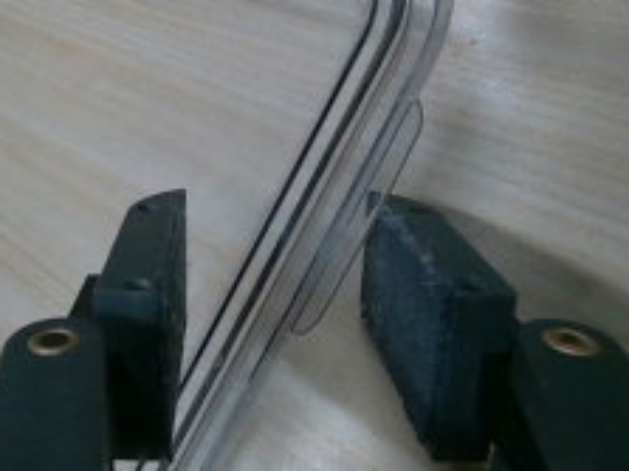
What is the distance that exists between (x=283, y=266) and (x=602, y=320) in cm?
5.4

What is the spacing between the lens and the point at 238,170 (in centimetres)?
12.9

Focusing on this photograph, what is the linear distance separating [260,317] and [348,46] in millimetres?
59

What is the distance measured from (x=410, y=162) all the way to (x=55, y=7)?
0.116m

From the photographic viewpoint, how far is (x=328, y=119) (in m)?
0.126

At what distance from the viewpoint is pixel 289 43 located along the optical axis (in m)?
0.134

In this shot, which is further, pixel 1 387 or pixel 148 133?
pixel 148 133

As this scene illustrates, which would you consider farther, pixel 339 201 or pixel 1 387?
pixel 339 201

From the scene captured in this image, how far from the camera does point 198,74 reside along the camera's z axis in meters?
0.140

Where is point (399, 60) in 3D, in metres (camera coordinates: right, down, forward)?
(0.016, -0.035, 0.125)

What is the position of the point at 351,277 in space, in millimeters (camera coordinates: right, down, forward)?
(6, 8, 116)

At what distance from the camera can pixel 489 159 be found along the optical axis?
114 mm

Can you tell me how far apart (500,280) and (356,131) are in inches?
2.26

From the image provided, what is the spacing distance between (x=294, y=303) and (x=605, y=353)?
0.059 m

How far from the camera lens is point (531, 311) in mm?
105

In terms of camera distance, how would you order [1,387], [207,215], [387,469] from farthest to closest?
[207,215] > [387,469] > [1,387]

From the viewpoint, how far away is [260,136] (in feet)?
0.427

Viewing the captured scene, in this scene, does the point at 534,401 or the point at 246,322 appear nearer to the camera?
the point at 534,401

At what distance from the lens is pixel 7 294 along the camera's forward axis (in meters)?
0.141

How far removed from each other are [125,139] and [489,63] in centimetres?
8.2

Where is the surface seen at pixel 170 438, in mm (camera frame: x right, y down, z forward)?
(-18, 25, 76)

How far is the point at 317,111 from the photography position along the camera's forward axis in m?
0.128

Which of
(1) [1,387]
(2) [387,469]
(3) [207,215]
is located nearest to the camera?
(1) [1,387]
